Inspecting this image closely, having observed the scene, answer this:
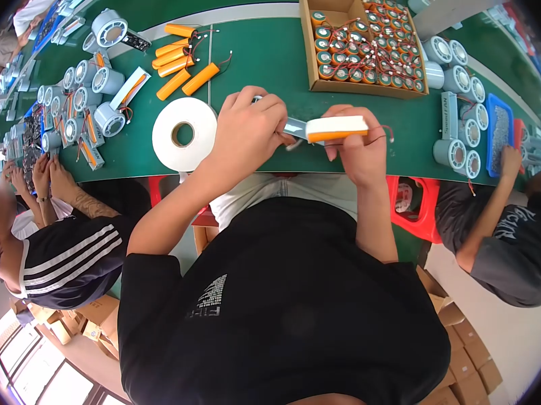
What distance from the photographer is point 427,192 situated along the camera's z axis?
2.207ft

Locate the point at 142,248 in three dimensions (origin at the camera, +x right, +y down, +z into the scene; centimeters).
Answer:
(-20.8, 7.5, 28.6)

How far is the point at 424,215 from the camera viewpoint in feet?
2.266

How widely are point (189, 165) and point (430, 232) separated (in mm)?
878

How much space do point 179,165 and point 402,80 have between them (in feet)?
1.307

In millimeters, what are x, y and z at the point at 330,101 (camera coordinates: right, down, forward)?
(103, -172, 314)

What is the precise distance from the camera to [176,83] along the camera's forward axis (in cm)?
30.0

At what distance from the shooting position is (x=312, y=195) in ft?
1.548

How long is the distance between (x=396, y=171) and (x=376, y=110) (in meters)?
0.123

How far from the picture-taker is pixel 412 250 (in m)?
1.121

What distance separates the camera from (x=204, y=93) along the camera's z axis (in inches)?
12.63

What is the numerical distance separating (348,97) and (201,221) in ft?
2.805

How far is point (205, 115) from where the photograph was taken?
12.36 inches

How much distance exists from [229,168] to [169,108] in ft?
0.612

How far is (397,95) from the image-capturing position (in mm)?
269

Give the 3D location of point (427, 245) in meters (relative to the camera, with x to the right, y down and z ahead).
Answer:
(1.104, 0.296, 1.127)

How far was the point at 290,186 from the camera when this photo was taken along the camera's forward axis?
0.473 m
